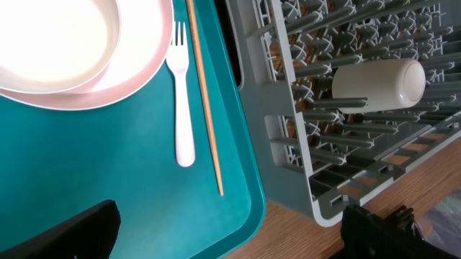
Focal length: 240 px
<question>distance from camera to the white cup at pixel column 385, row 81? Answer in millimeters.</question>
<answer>270</answer>
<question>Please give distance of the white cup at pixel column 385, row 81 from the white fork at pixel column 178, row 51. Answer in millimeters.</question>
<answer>240</answer>
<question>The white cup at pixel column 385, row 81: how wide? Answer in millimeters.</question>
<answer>62</answer>
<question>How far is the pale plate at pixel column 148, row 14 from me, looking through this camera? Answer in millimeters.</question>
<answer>241</answer>
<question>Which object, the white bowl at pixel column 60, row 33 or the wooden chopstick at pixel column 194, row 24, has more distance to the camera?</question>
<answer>wooden chopstick</answer>
